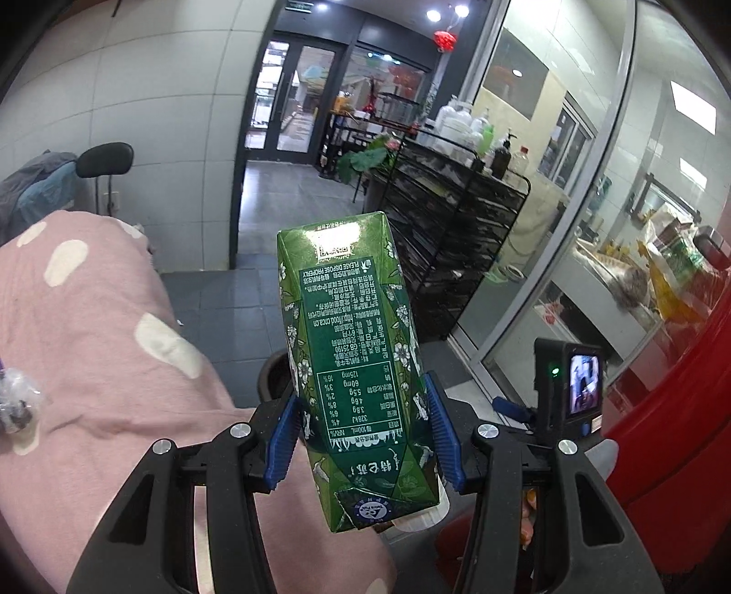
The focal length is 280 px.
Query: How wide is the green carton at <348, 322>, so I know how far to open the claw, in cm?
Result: 5.0 centimetres
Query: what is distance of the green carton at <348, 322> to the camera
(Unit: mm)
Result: 106 millimetres
